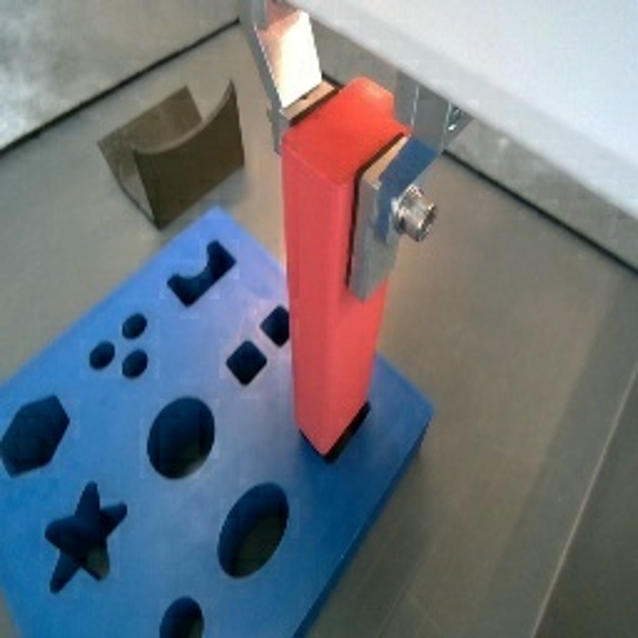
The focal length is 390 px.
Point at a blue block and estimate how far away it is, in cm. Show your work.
Pixel: (158, 477)
Edges: (45, 352), (318, 604)
Apparent size = sqrt((318 - 45)^2 + (604 - 352)^2) = 372 px
Actual size ≈ 23.2 cm
Distance = focal length * actual size / apparent size = 390 * 23.2 / 372 = 24.3 cm
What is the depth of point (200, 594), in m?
0.209
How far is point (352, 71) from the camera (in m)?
0.537
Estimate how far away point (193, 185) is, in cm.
42.0
